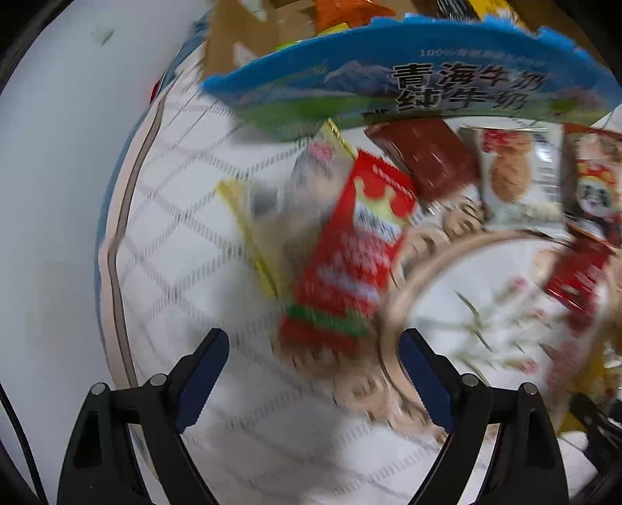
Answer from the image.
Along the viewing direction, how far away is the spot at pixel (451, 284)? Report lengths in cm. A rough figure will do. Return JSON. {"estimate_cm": 14}
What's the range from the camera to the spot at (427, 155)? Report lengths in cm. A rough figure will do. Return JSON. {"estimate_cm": 15}
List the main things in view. Snack packets, a cardboard box, a decorated tray, a quilted table cover, black gripper fingers
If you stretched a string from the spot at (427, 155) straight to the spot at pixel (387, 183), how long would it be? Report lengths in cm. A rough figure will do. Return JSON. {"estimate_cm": 4}
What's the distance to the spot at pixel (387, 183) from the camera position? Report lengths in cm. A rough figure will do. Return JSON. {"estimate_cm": 15}
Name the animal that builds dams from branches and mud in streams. Beavers build dams from branches and mud in streams.
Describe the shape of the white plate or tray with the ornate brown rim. It looks rounded, with a scalloped, decorative edge.
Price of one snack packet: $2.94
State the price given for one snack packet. $2.94
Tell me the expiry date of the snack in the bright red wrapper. I can't tell its expiry date from this photo.
